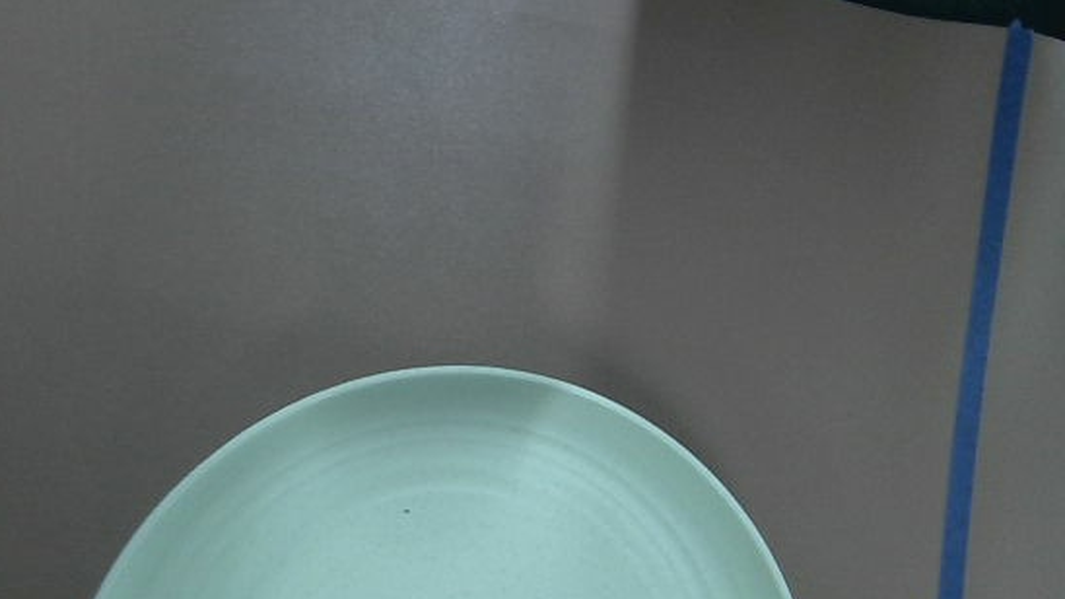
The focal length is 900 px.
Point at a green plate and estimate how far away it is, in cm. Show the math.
Pixel: (407, 514)
Endpoints: (103, 586), (784, 586)
Apparent size = 784 - 103 = 681 px
Actual size: about 20.9 cm
Depth = focal length * actual size / apparent size = 900 * 20.9 / 681 = 27.6 cm
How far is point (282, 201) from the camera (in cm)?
30.4
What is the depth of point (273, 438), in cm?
27.0
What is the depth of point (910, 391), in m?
0.333
